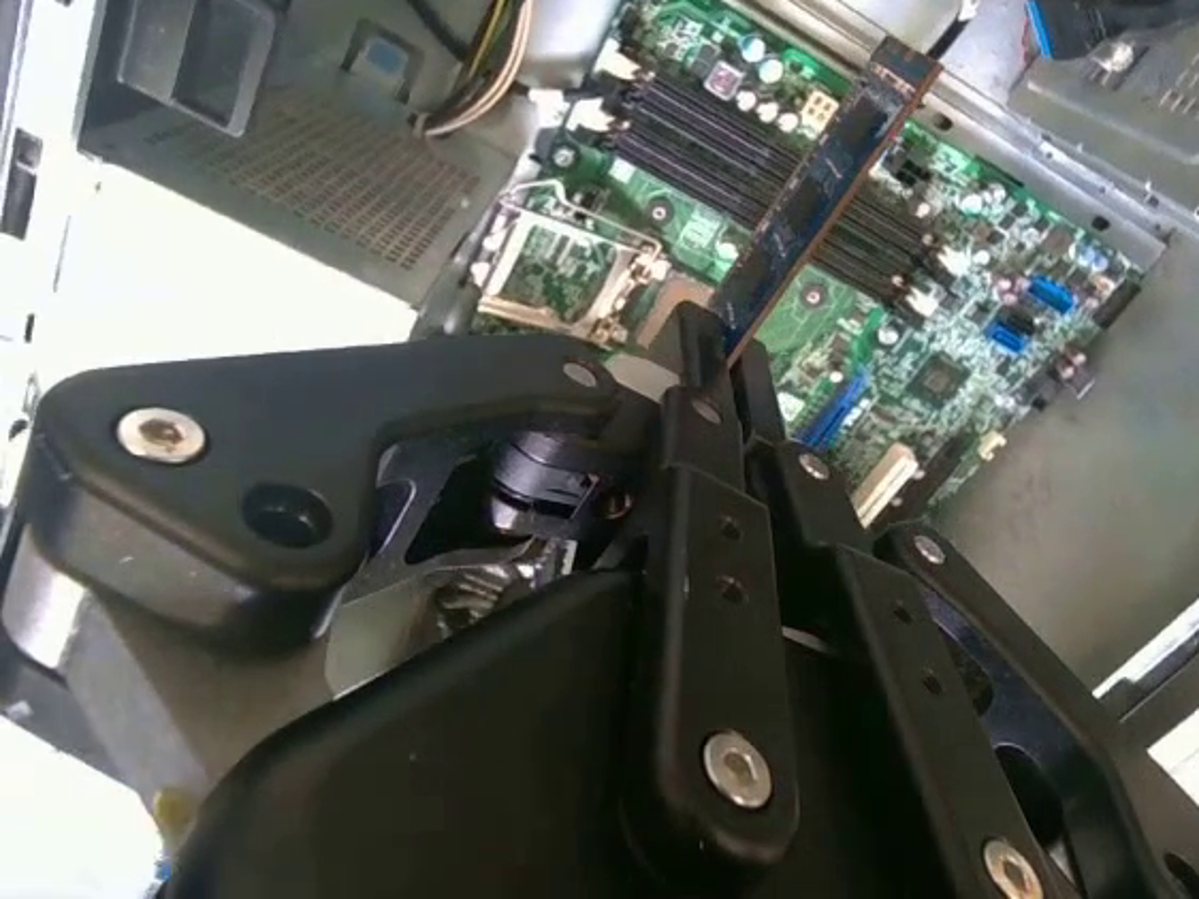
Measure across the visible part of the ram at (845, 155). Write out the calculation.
True span ≈ 5.6 cm
Endpoints: (727, 333), (914, 52)
Apparent span = √((914 - 727)² + (333 - 52)²) = 338 px
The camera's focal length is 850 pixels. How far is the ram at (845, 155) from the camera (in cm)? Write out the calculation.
Depth = focal length · true span / apparent span = 850 · 5.6 / 338 = 14.1 cm
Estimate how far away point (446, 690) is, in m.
0.07
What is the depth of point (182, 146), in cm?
21.4
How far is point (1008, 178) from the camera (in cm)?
34.2
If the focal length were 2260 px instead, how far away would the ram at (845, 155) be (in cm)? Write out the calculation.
Depth = focal length · true span / apparent span = 2260 · 5.6 / 338 = 37.4 cm
